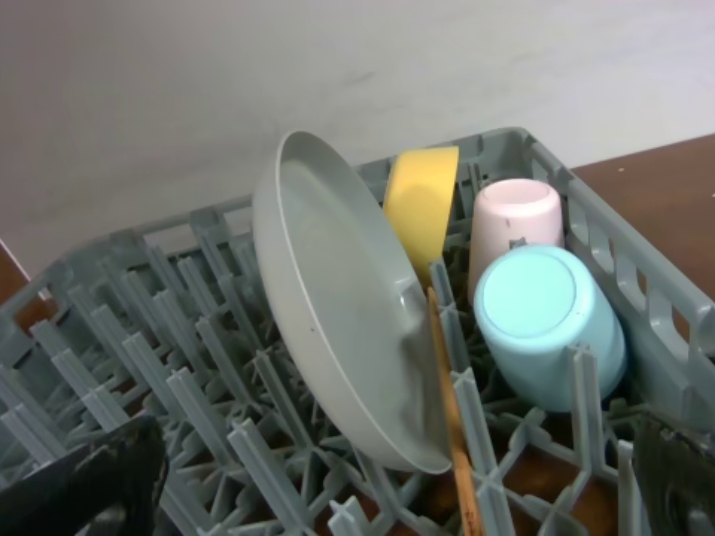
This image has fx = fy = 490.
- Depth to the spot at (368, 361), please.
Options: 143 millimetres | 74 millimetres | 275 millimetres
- 275 millimetres
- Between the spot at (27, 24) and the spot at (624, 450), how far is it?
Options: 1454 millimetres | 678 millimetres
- 678 millimetres
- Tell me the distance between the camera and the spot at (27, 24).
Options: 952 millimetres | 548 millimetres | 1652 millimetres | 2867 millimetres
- 548 millimetres
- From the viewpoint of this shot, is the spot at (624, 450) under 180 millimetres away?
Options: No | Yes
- No
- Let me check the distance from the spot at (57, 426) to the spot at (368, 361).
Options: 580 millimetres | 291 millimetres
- 291 millimetres
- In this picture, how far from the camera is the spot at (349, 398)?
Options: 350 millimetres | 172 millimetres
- 172 millimetres
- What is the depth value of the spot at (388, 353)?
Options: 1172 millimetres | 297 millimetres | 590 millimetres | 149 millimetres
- 297 millimetres
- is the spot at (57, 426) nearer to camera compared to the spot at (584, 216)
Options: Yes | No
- No
